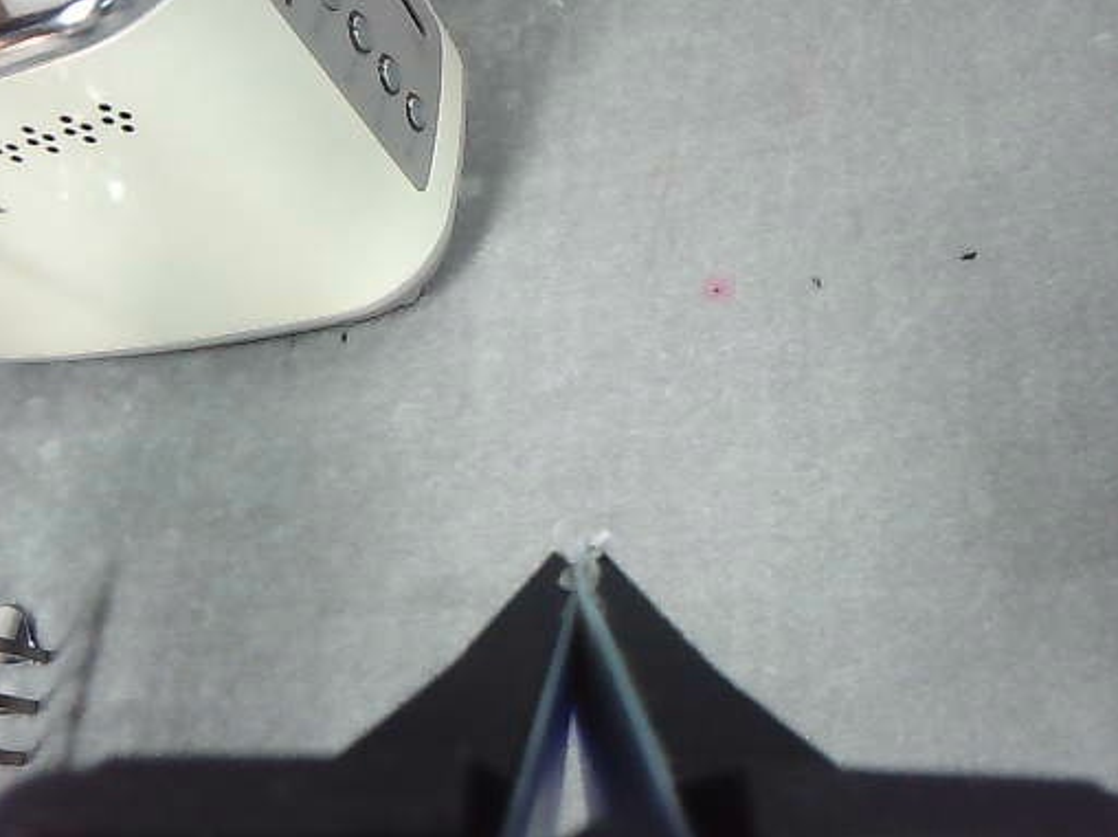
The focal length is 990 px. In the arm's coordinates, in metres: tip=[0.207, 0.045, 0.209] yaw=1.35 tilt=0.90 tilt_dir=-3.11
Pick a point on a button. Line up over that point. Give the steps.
Button: at (389, 75)
Going straight down, the gripper lands at: (786, 765)
Offset right in the picture ≈ -0.110 m
Offset up in the picture ≈ 0.222 m
Picture right, in the arm's axes = (cos(yaw), sin(yaw)) = (cos(1.35), sin(1.35)) = (0.219, 0.976)
Picture up, in the arm's axes = (-sin(yaw), cos(yaw)) = (-0.976, 0.219)
Move = offset right × picture right + offset up × picture up = -0.110 × (0.219, 0.976) + 0.222 × (-0.976, 0.219) = (-0.241, -0.059) m
Goal = tip + move = (0.207, 0.045) + (-0.241, -0.059) = (-0.034, -0.014) m
Length of the move = √((-0.241)² + (-0.059)²) = 0.248 m
Lined up before moving (within 0.02 m)? 0.248 ≥ 0.02, so no
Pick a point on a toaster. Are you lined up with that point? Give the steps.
Toaster: at (174, 119)
Going straight down, the gripper lands at: (786, 765)
Offset right in the picture ≈ -0.145 m
Offset up in the picture ≈ 0.163 m
Picture right, in the arm's axes = (cos(yaw), sin(yaw)) = (cos(1.35), sin(1.35)) = (0.219, 0.976)
Picture up, in the arm's axes = (-sin(yaw), cos(yaw)) = (-0.976, 0.219)
Move = offset right × picture right + offset up × picture up = -0.145 × (0.219, 0.976) + 0.163 × (-0.976, 0.219) = (-0.191, -0.106) m
Goal = tip + move = (0.207, 0.045) + (-0.191, -0.106) = (0.016, -0.061) m
Length of the move = √((-0.191)² + (-0.106)²) = 0.218 m
Lined up (within 0.02 m)? 0.218 ≥ 0.02, so no
